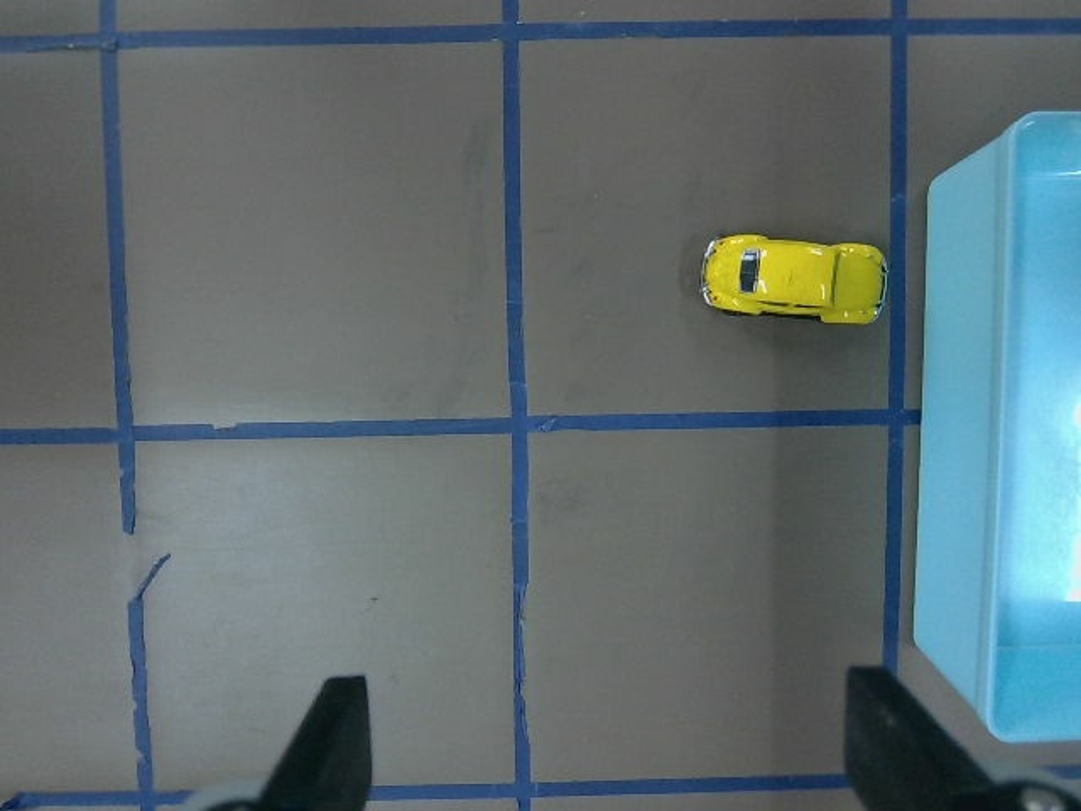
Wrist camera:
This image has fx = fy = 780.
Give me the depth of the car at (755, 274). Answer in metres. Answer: Close to 0.453 metres.
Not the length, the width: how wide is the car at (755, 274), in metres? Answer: I'd say 0.043 metres.
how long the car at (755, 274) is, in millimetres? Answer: I'd guess 110 millimetres.
